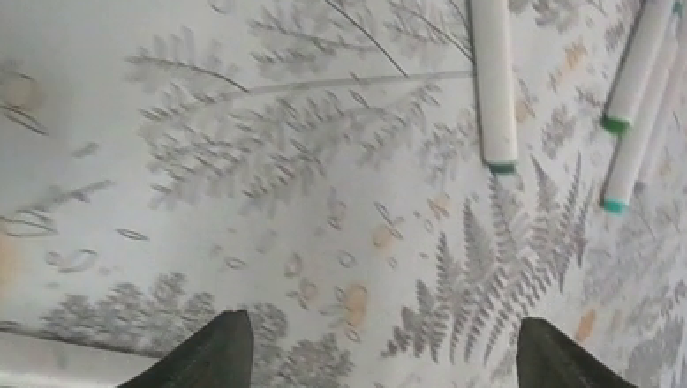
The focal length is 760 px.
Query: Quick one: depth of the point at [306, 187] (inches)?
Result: 9.4 in
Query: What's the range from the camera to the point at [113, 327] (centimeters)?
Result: 20.4 cm
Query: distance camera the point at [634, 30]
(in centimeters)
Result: 36.6 cm
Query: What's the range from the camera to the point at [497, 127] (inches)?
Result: 11.4 in
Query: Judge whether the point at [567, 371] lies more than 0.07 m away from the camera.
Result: yes
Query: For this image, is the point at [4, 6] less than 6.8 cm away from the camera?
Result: no
